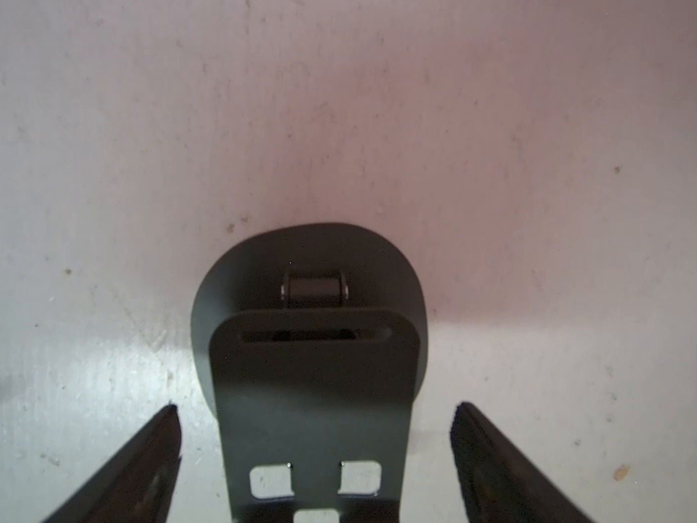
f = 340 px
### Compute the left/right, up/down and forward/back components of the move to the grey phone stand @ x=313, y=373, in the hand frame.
It needs 0.3 cm left, 1.5 cm up and 0.3 cm forward.

